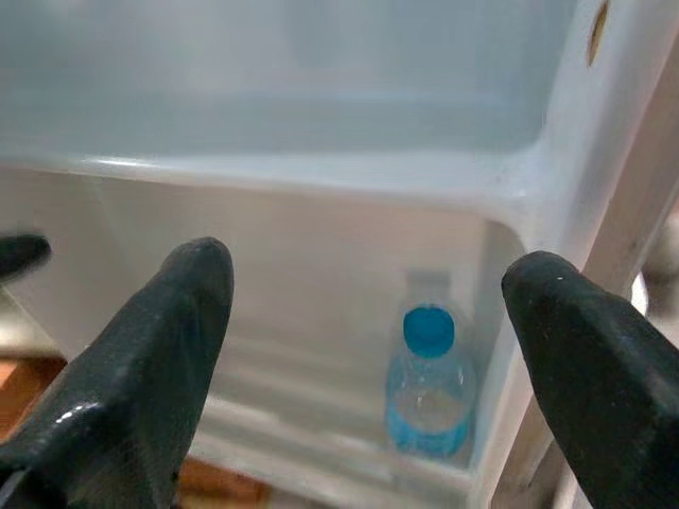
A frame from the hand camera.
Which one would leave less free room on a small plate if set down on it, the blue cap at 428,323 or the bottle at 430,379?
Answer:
The bottle.
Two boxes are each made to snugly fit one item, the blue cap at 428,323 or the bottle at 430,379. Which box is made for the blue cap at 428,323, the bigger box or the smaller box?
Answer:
The smaller box.
